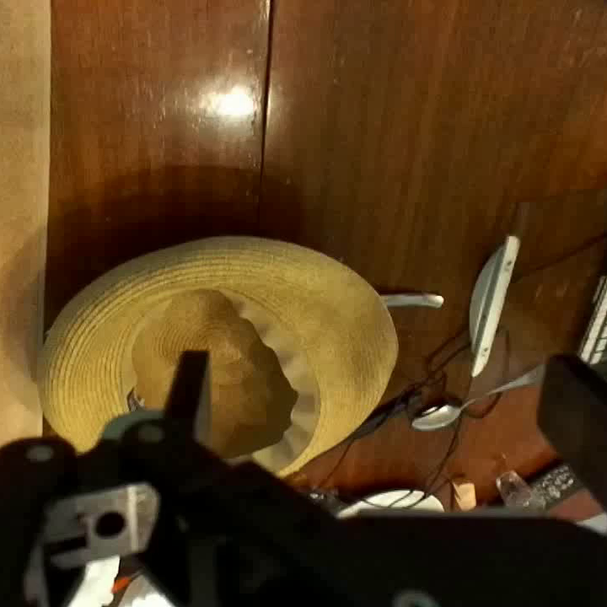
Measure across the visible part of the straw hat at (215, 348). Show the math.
Real size: about 30.9 cm
Endpoints: (51, 326), (392, 372)
Size in the image = sqrt((392 - 51)^2 + (372 - 326)^2) = 344 px
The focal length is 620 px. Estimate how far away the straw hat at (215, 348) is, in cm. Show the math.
Depth = focal length * real size / size in the image = 620 * 30.9 / 344 = 55.7 cm
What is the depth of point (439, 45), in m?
0.539
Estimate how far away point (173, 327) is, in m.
0.633
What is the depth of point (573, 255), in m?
0.720
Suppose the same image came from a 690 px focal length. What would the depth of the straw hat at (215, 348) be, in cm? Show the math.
Depth = focal length * real size / size in the image = 690 * 30.9 / 344 = 62.0 cm
